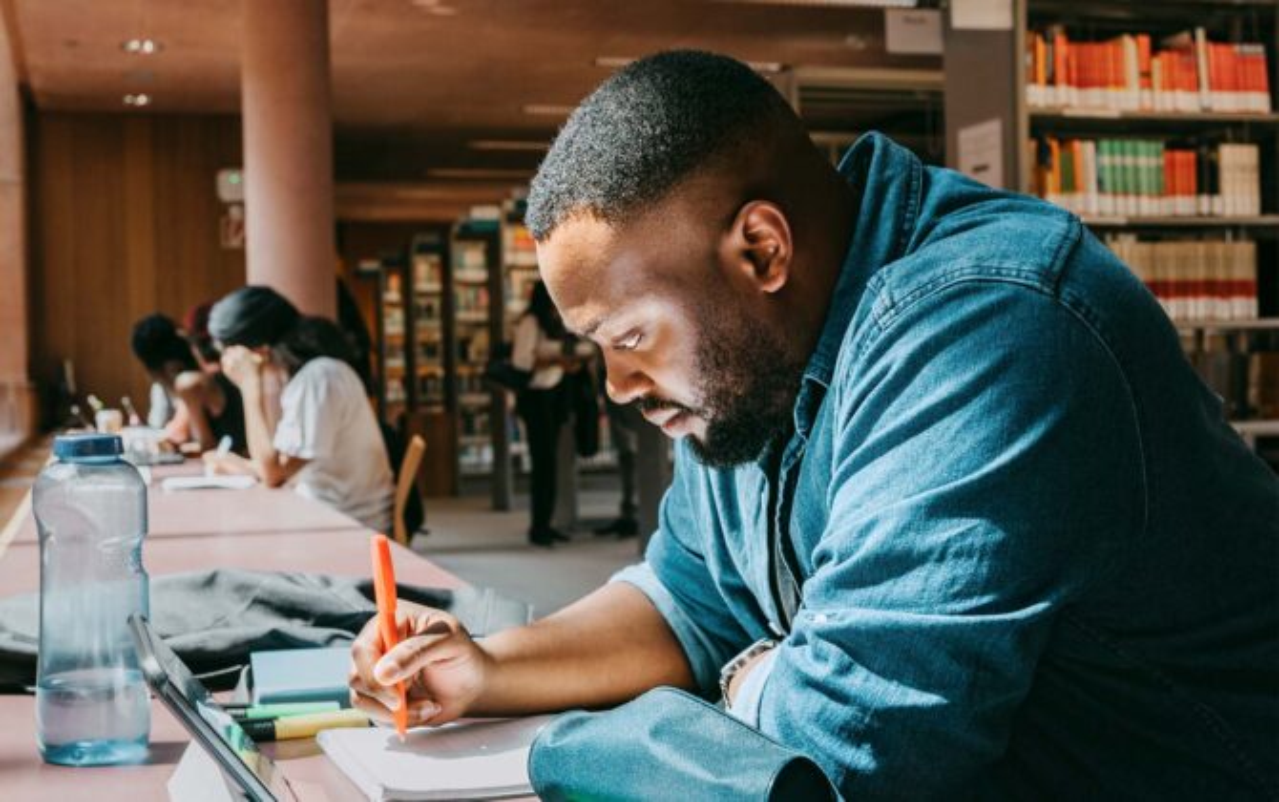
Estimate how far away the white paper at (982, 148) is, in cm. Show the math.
Edge pixels: (995, 118), (995, 187)
Actual size ≈ 26.3 cm
Apparent size = 187 - 118 = 69 px
Focal length ≈ 1360 px
Depth = focal length * actual size / apparent size = 1360 * 26.3 / 69 = 518.4 cm
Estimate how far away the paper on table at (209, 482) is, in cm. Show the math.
Edge pixels: (160, 484), (256, 481)
Actual size ≈ 28.3 cm
Apparent size = sqrt((256 - 160)^2 + (484 - 481)^2) = 96 px
Depth = focal length * actual size / apparent size = 1360 * 28.3 / 96 = 400.9 cm
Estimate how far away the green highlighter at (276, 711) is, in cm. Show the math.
Edge pixels: (228, 712), (341, 708)
Actual size ≈ 10.4 cm
Apparent size = sqrt((341 - 228)^2 + (712 - 708)^2) = 113 px
Depth = focal length * actual size / apparent size = 1360 * 10.4 / 113 = 125.2 cm
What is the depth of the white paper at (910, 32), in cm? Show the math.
Edge pixels: (884, 32), (943, 32)
Actual size ≈ 24.0 cm
Apparent size = 943 - 884 = 59 px
Depth = focal length * actual size / apparent size = 1360 * 24.0 / 59 = 553.2 cm
